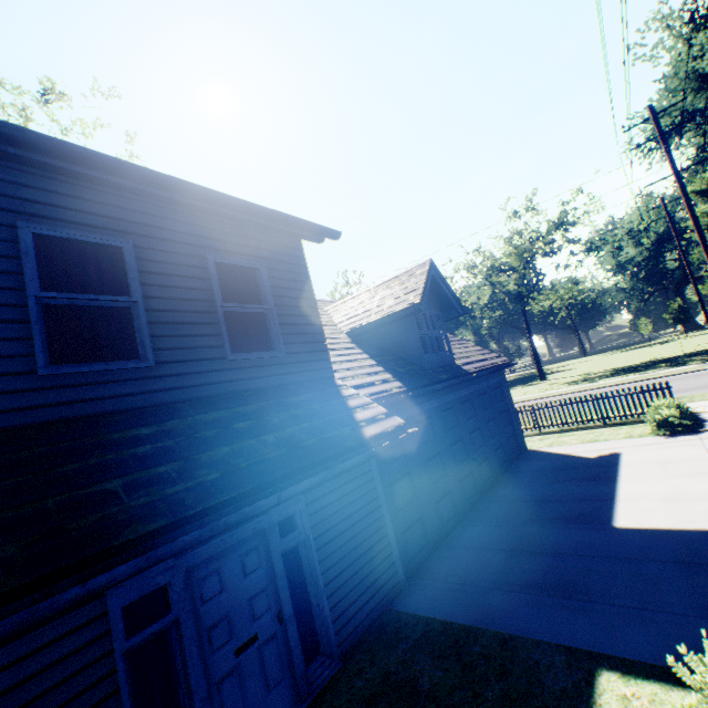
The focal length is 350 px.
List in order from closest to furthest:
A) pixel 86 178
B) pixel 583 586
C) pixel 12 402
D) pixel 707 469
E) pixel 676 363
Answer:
pixel 12 402 → pixel 86 178 → pixel 583 586 → pixel 707 469 → pixel 676 363

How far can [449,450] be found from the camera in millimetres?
9188

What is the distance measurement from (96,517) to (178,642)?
2.08m

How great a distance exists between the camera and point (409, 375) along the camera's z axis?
877cm

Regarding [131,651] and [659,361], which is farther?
[659,361]

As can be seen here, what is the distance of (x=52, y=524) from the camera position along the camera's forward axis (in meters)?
2.47

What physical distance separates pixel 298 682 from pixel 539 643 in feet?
10.1

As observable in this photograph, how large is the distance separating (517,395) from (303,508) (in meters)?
33.3

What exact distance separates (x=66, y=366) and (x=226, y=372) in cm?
174

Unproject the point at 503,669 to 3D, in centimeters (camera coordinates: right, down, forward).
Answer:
(179, 376, 422)

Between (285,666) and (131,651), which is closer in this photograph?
(131,651)

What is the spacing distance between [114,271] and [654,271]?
294ft

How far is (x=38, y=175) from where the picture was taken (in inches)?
150

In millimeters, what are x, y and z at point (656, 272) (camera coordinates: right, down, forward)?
(60202, -16179, 70438)

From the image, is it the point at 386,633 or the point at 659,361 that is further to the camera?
the point at 659,361

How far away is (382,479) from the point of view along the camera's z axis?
6.85 m

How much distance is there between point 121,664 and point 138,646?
0.45 m

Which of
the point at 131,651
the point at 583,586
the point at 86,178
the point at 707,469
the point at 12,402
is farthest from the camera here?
the point at 707,469

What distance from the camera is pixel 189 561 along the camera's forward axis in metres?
3.90

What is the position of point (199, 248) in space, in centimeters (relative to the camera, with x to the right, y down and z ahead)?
(-222, -152, 510)

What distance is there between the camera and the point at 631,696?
3547 millimetres

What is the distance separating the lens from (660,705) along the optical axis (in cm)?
339

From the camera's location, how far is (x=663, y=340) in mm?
65500
